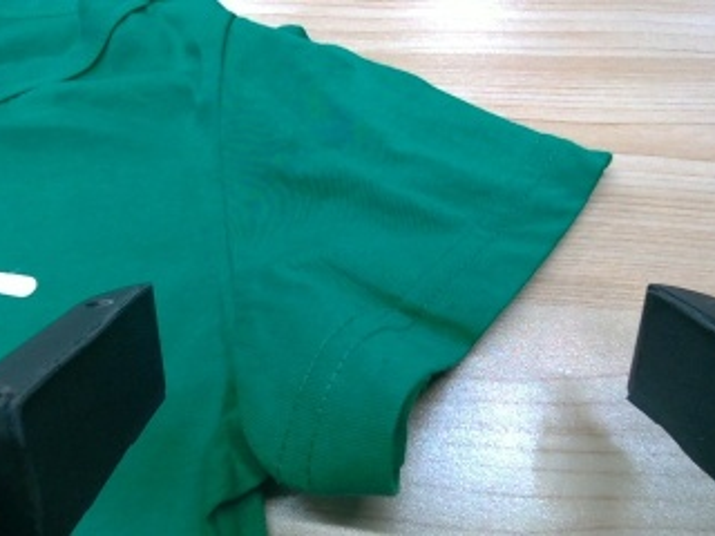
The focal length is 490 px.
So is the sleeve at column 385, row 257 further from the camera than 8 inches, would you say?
no
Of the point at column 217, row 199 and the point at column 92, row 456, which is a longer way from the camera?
point at column 217, row 199
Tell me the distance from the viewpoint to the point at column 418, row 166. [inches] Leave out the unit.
5.7
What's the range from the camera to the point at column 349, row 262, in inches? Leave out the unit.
5.1
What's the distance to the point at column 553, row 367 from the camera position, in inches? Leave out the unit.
4.5
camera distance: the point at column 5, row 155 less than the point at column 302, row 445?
no
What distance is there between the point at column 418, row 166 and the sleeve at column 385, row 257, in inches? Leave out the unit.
1.3
